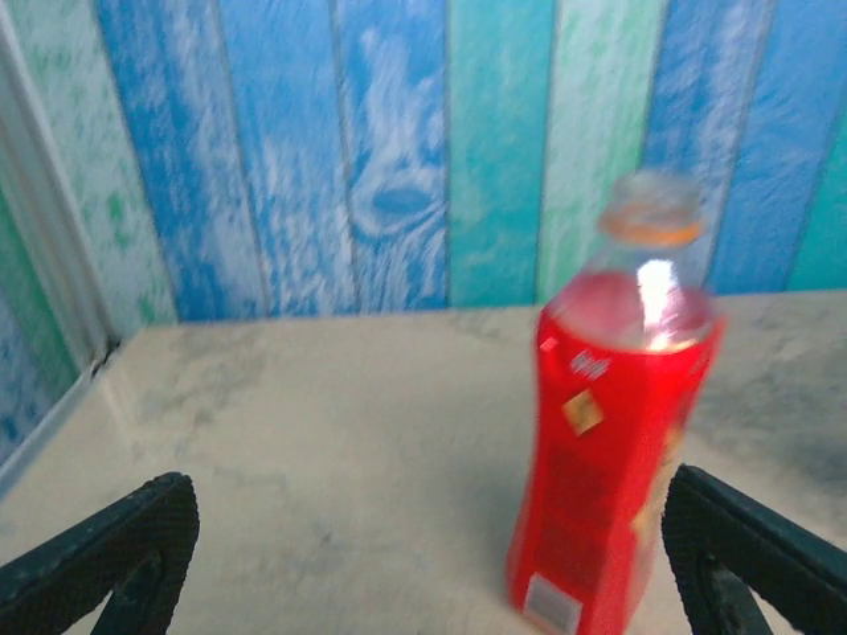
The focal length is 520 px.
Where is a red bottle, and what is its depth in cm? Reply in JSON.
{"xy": [627, 340], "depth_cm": 16.3}
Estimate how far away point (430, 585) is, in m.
0.276
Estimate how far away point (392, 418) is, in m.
0.394
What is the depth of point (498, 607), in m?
0.264
